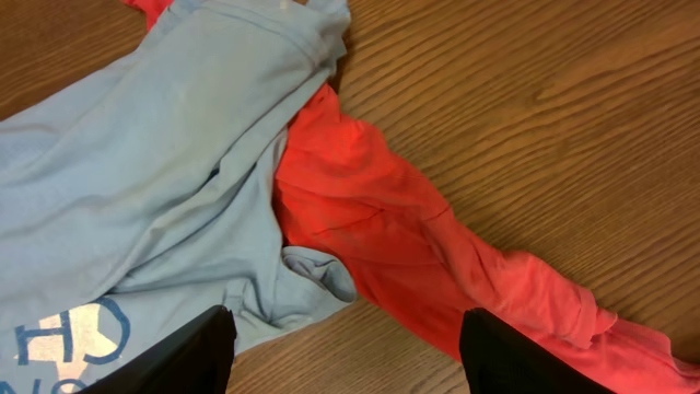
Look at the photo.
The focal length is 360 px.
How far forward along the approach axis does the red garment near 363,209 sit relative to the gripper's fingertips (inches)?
approximately 7.1 in

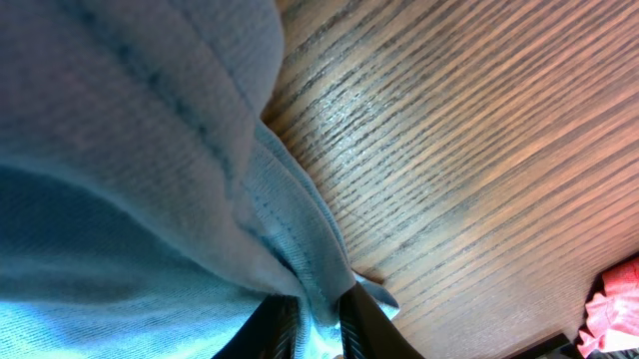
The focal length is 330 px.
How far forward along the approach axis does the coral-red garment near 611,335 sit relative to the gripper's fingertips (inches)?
approximately 3.6 in

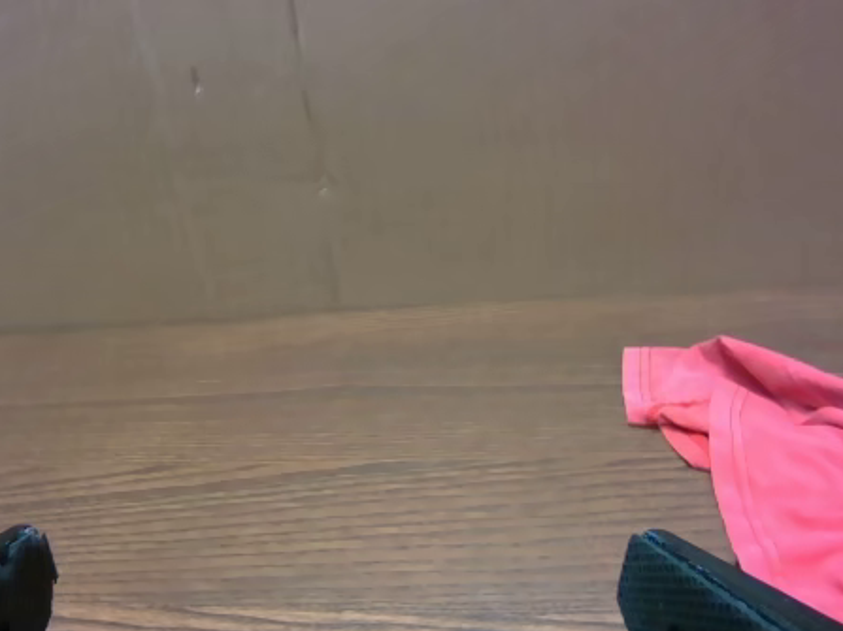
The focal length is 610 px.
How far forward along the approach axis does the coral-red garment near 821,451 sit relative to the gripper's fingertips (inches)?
approximately 8.3 in

